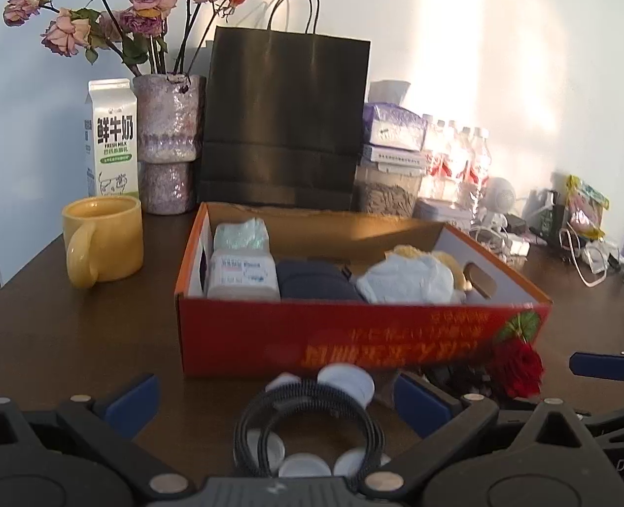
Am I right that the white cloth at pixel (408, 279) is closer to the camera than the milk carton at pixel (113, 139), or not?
yes
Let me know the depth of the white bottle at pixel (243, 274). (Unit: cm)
around 31.8 centimetres
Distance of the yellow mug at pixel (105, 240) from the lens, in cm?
around 33.7 centimetres
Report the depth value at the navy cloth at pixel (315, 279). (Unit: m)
around 0.326 metres
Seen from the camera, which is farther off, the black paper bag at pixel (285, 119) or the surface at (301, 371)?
the black paper bag at pixel (285, 119)
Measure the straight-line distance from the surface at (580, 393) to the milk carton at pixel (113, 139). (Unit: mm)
around 671 millimetres
